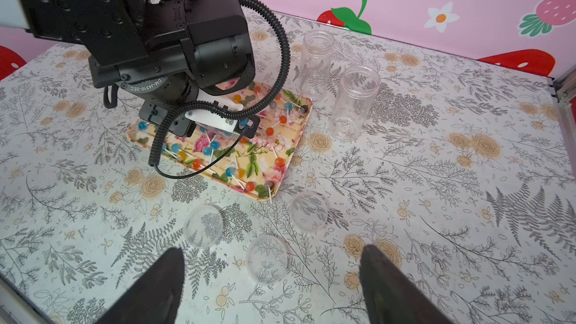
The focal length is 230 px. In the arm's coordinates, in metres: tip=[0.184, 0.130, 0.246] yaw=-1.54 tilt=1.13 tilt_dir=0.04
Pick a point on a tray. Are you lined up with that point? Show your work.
Tray: pixel (291, 151)
Where the gripper would land, going straight down: (275, 303)
Error right in the picture ≈ 0.029 m
Error up in the picture ≈ 0.200 m
Picture right, in the arm's axes = (cos(yaw), sin(yaw)) = (cos(-1.54), sin(-1.54)) = (0.031, -1.000)
Picture up, in the arm's axes = (-sin(yaw), cos(yaw)) = (1.000, 0.031)
Move = error right × picture right + error up × picture up = 0.029 × (0.031, -1.000) + 0.200 × (1.000, 0.031) = (0.201, -0.023) m
Target = tip + move = (0.184, 0.130) + (0.201, -0.023) = (0.385, 0.107) m
Distance to move = √(0.201² + (-0.023)²) = 0.202 m
Lined up (within 0.02 m)? 0.202 ≥ 0.02, so no
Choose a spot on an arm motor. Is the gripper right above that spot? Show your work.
Arm motor: pixel (148, 85)
Where the gripper would land, going straight down: (275, 303)
Error right in the picture ≈ -0.114 m
Error up in the picture ≈ 0.139 m
Picture right, in the arm's axes = (cos(yaw), sin(yaw)) = (cos(-1.54), sin(-1.54)) = (0.031, -1.000)
Picture up, in the arm's axes = (-sin(yaw), cos(yaw)) = (1.000, 0.031)
Move = error right × picture right + error up × picture up = -0.114 × (0.031, -1.000) + 0.139 × (1.000, 0.031) = (0.135, 0.118) m
Target = tip + move = (0.184, 0.130) + (0.135, 0.118) = (0.319, 0.248) m
Distance to move = √(0.135² + 0.118²) = 0.179 m
Lined up (within 0.02 m)? 0.179 ≥ 0.02, so no
